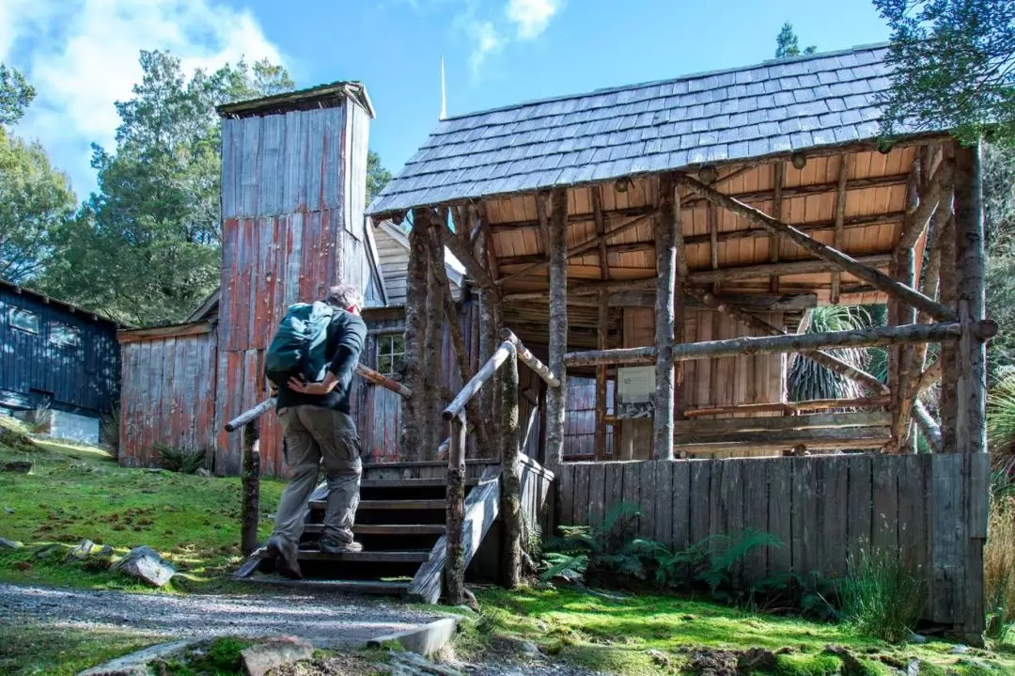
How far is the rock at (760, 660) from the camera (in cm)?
502.3
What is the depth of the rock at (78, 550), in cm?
656.6
